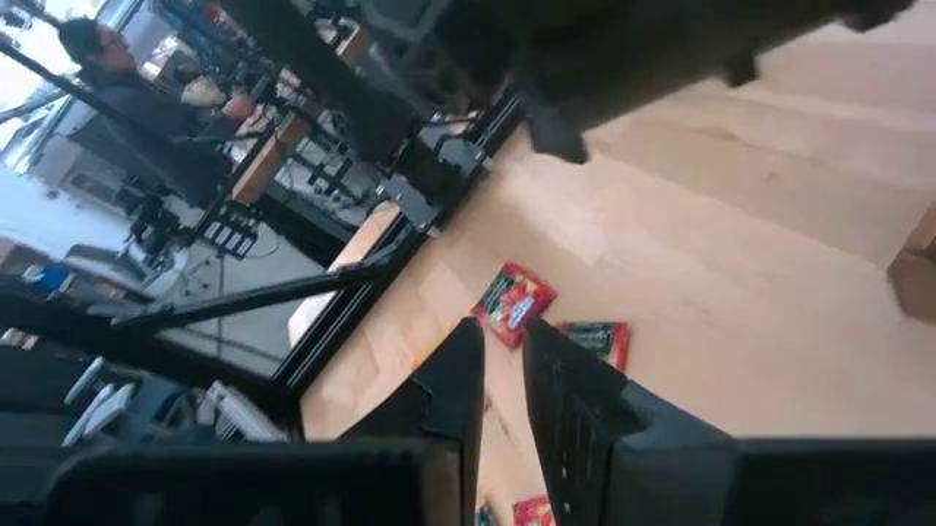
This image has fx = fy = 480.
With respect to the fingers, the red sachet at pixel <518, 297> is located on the right.
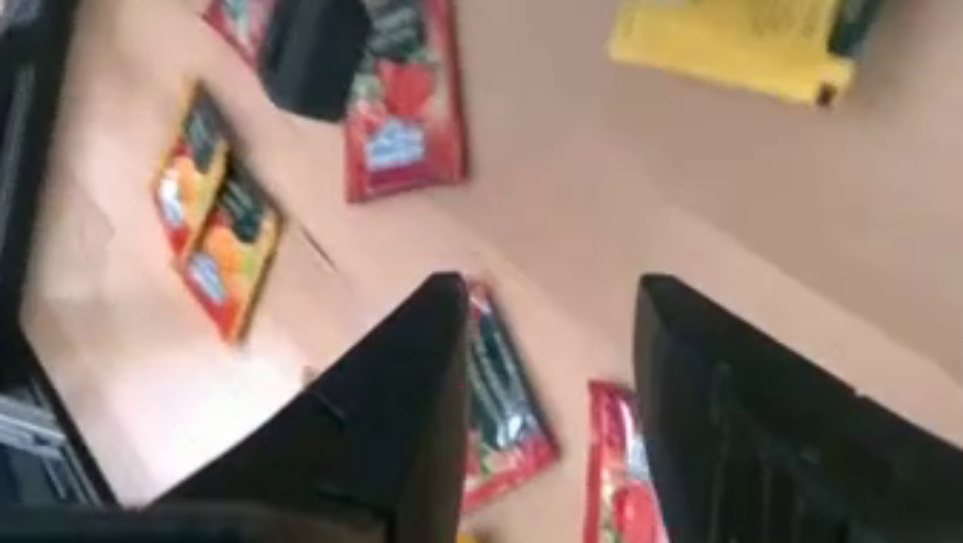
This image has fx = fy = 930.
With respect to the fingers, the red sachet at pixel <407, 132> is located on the left.
